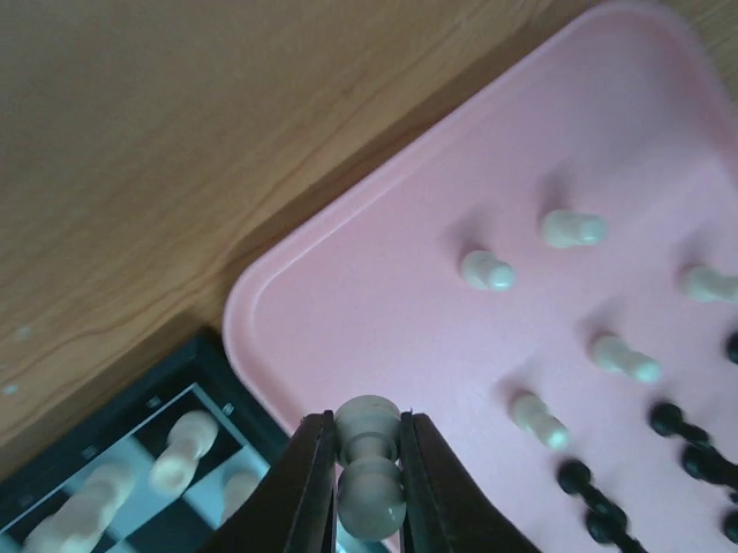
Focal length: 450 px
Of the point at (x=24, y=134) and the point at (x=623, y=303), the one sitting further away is the point at (x=623, y=303).
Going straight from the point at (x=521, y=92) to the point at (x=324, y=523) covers 17.5 cm.
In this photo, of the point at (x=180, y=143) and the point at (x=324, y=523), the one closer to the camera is the point at (x=324, y=523).
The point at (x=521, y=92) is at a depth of 18.2 cm.
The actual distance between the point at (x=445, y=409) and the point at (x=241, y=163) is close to 13.5 cm.
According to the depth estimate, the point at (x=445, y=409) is 19.9 cm from the camera.
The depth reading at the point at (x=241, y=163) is 17.9 cm.
